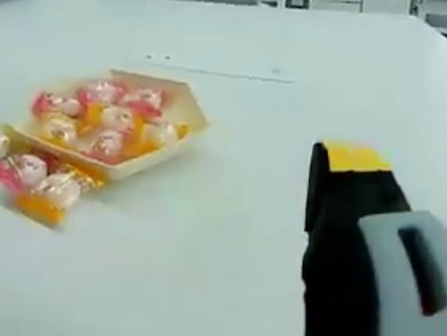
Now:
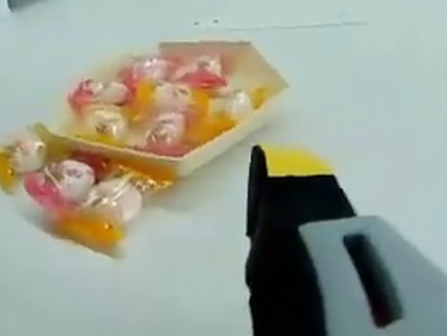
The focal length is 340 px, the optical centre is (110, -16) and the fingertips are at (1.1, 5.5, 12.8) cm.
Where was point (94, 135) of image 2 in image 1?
[49, 138]
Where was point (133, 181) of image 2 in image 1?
[75, 177]
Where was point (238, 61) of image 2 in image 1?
[175, 98]
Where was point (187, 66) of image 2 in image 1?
[131, 95]
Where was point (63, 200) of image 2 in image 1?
[22, 184]
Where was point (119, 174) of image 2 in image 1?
[66, 171]
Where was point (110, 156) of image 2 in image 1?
[60, 156]
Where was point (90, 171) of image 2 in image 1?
[44, 165]
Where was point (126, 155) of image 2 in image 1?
[73, 157]
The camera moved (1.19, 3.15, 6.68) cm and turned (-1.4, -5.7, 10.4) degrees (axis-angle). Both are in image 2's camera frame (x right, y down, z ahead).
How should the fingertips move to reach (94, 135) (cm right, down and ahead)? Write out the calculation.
In image 1: (49, 138)
Lens distortion: too large to triangulate
Depth by eye ≈ 24.7 cm
Right of the camera ≈ -1.3 cm
Down from the camera ≈ 11.9 cm
From the fingertips = (right, down, depth) − fingertips = (-1.3, 11.9, 24.7) − (1.1, 5.5, 12.8) = (-2.4, 6.4, 11.9) cm
Would the fingertips close on that exact spot? no
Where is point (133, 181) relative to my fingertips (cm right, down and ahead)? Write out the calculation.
In image 1: (75, 177)
Lens distortion: too large to triangulate
Depth by eye ≈ 19.0 cm
Right of the camera ≈ 1.4 cm
Down from the camera ≈ 12.5 cm
From the fingertips = (right, down, depth) − fingertips = (1.4, 12.5, 19.0) − (1.1, 5.5, 12.8) = (0.3, 7.0, 6.2) cm
Would the fingertips close on that exact spot? no
